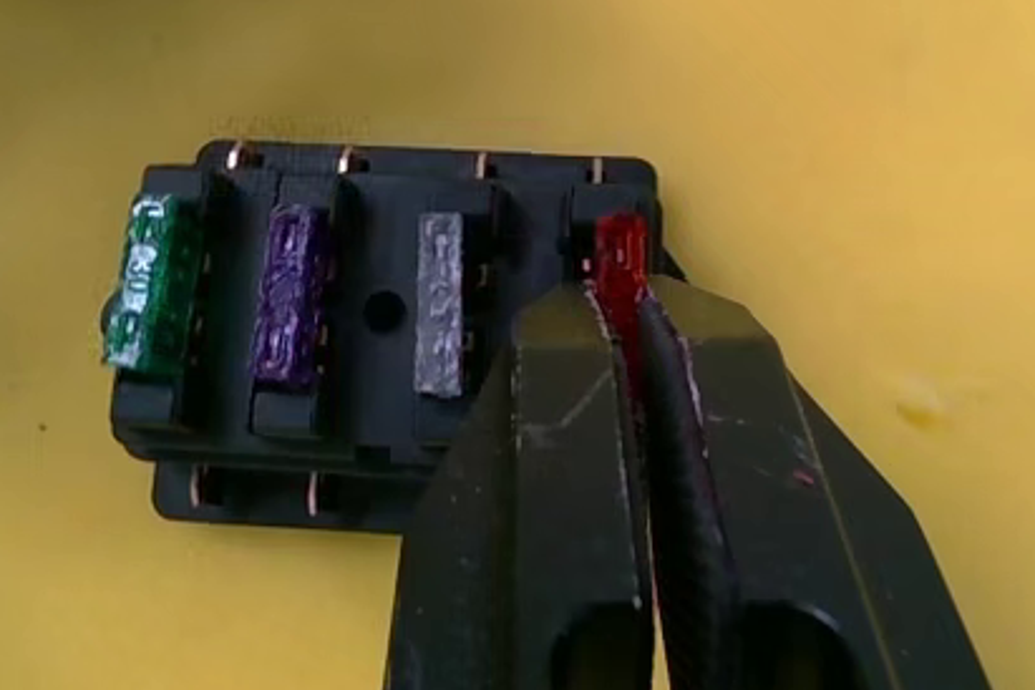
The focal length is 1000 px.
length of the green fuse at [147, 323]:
2.1 cm
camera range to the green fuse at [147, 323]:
11.8 cm
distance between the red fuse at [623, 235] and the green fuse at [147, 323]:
5.7 cm
